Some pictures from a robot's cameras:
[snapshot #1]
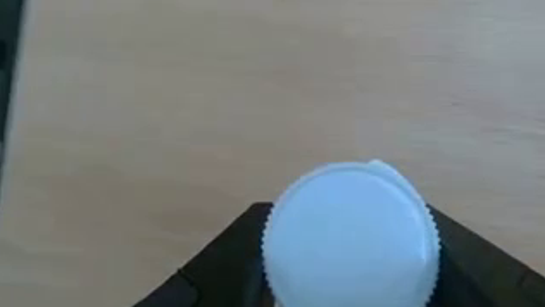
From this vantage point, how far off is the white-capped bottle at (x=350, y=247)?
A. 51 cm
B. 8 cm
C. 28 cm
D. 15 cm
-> B
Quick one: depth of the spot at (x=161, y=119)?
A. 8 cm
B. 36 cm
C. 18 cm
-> C
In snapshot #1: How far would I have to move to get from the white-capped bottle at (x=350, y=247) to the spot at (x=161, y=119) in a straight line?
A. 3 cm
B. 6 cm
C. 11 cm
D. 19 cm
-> C
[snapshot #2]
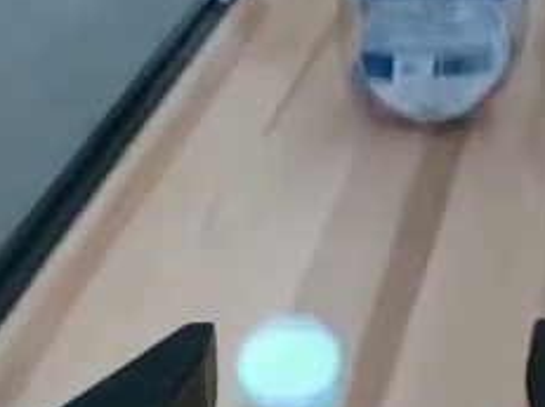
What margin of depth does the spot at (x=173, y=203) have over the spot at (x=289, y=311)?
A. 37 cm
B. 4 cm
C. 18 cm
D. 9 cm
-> B
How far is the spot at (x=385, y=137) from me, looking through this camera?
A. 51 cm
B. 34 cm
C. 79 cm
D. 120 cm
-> B
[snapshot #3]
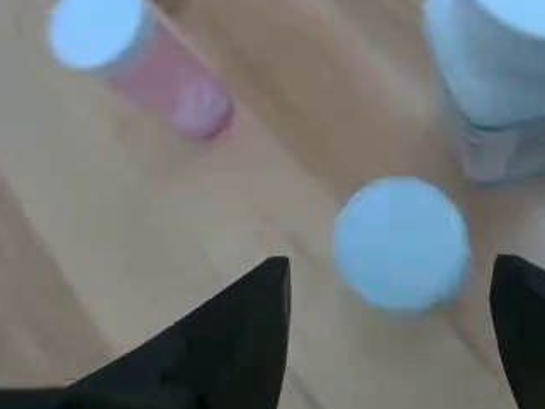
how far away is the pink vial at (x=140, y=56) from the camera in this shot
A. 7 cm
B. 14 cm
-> B
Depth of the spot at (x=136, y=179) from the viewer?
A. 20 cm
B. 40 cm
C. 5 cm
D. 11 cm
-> A
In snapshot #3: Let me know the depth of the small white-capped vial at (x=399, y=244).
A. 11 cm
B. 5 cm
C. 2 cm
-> A
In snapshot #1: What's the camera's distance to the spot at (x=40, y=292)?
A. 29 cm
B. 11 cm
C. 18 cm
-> C
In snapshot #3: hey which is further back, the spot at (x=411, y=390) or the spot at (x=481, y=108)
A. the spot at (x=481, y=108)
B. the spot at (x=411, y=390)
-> B
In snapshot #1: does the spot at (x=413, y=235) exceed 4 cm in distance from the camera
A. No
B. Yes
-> B
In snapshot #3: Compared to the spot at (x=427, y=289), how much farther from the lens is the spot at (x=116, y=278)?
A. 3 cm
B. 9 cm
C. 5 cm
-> B
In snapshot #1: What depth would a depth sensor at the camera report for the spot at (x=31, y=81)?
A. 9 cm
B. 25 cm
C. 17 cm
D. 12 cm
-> C
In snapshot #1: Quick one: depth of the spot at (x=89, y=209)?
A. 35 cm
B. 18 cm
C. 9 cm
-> B
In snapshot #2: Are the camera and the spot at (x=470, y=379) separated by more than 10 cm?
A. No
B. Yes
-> B
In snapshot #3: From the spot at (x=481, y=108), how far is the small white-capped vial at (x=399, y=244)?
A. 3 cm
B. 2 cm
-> A
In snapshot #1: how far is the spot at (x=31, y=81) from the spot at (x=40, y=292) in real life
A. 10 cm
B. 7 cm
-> B
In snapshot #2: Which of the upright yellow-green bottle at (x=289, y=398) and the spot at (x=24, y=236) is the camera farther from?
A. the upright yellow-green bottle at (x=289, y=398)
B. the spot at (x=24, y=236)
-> B
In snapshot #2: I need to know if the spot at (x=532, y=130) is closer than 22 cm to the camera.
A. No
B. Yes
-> A
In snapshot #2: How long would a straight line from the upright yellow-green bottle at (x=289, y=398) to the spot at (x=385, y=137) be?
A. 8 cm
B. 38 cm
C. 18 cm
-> C
